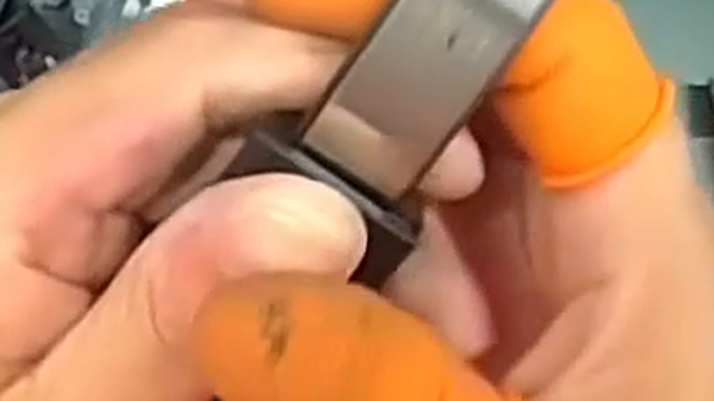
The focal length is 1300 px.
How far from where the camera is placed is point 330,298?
0.501 ft

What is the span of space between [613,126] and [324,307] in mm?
47

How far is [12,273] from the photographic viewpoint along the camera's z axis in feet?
0.555

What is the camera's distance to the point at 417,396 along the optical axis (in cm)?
16.2

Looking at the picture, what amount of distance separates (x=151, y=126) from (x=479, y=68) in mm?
42

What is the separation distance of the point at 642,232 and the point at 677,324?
0.014 meters

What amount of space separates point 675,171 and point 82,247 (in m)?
0.081

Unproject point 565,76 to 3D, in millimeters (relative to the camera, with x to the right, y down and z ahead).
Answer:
(27, -16, 167)

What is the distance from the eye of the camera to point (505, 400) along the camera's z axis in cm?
17.7

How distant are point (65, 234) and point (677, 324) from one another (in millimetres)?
83

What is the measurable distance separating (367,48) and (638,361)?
57 millimetres

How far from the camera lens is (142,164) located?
0.168m

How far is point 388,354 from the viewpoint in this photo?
0.521 ft

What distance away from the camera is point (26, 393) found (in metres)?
0.175

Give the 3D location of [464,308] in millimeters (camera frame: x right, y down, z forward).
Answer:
(15, 16, 187)

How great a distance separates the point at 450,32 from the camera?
0.523 feet

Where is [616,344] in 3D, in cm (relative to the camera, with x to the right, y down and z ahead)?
(3.5, 2.0, 17.7)

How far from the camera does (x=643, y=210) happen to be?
0.568 ft
